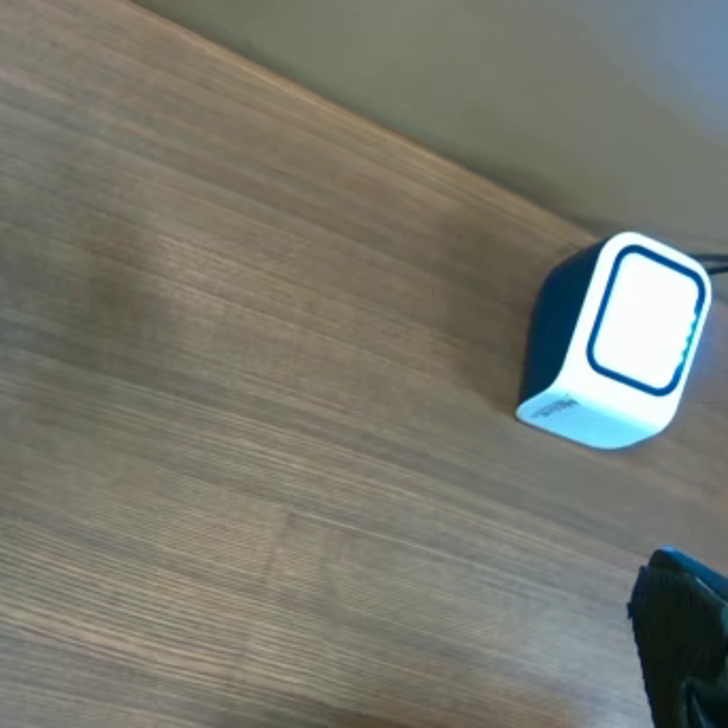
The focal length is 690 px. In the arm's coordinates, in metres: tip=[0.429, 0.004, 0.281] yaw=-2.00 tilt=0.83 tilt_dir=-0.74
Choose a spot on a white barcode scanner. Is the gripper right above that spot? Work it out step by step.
White barcode scanner: at (618, 322)
Spot straight below the gripper: (114, 577)
Gap right in the image ≈ 0.284 m
Gap up in the image ≈ 0.152 m
Image right, in the arm's axes = (cos(yaw), sin(yaw)) = (cos(-2.00), sin(-2.00)) = (-0.416, -0.909)
Image up, in the arm's axes = (-sin(yaw), cos(yaw)) = (0.909, -0.416)
Move = gap right × image right + gap up × image up = 0.284 × (-0.416, -0.909) + 0.152 × (0.909, -0.416) = (0.020, -0.321) m
Goal = tip + move = (0.429, 0.004) + (0.020, -0.321) = (0.449, -0.317) m
Length of the move = √(0.020² + (-0.321)²) = 0.322 m
Lined up (within 0.02 m)? 0.322 ≥ 0.02, so no
